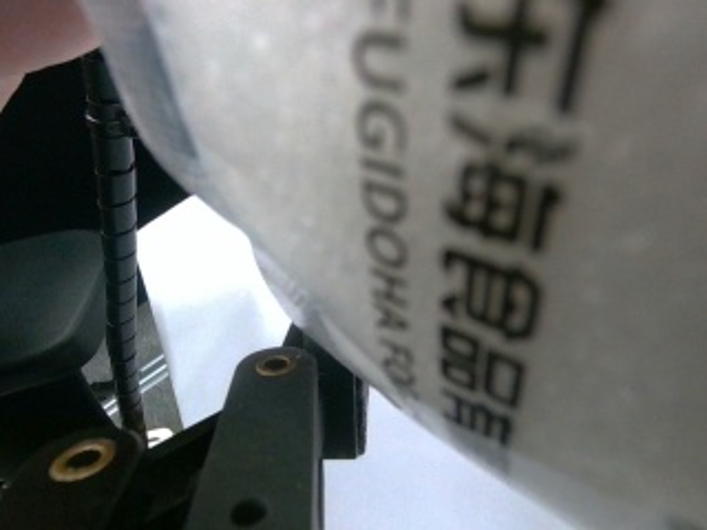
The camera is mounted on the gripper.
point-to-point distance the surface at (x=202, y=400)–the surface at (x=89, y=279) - 88mm.
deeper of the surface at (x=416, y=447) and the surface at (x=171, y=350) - The surface at (x=171, y=350).
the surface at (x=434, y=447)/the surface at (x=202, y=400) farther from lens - The surface at (x=202, y=400).
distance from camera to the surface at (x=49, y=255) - 241mm.
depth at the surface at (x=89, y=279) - 223mm.
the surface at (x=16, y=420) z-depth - 247mm.
